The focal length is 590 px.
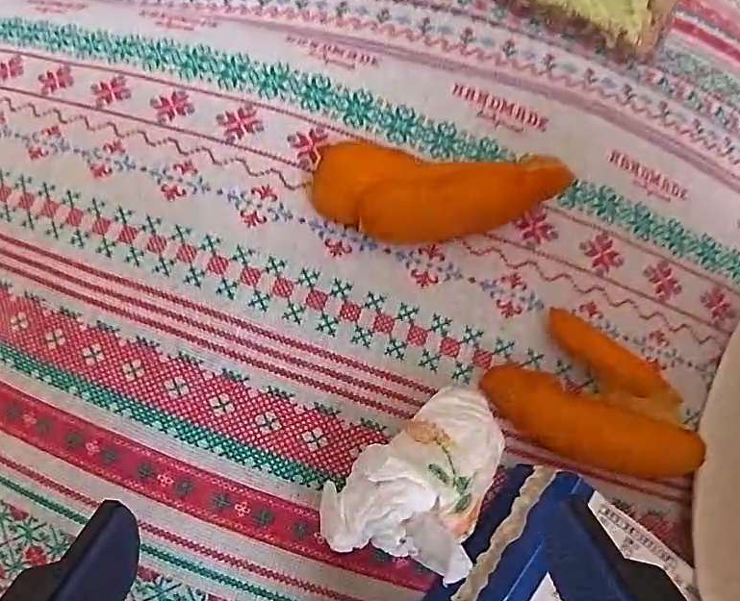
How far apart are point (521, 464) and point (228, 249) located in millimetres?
115

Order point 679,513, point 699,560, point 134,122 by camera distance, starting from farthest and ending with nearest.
point 134,122, point 679,513, point 699,560

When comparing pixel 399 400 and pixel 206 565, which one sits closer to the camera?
pixel 206 565

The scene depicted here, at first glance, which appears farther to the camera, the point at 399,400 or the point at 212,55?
the point at 212,55

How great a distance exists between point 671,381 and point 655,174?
0.307ft

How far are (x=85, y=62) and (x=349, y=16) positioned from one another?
117 mm

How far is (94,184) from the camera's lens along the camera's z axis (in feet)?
0.63

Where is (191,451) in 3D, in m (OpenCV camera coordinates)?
(-0.052, 0.043, 0.163)

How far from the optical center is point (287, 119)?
0.21m

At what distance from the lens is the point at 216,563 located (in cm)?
15.1

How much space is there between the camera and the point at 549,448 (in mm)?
177

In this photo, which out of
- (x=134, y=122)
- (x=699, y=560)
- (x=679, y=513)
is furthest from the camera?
(x=134, y=122)

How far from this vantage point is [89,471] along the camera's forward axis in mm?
154

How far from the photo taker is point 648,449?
0.550 ft

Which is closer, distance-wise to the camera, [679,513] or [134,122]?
[679,513]

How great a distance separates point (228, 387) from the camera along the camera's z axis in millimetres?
173

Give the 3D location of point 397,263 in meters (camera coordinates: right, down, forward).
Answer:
(0.009, -0.012, 0.198)

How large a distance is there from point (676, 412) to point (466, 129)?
13.1 cm

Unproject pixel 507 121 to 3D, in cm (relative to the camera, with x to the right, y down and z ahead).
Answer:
(5.6, -7.3, 22.9)

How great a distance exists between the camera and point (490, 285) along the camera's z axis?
0.654ft

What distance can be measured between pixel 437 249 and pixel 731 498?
0.13 m

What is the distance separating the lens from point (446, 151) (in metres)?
0.22

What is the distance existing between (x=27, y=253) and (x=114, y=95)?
2.93 inches
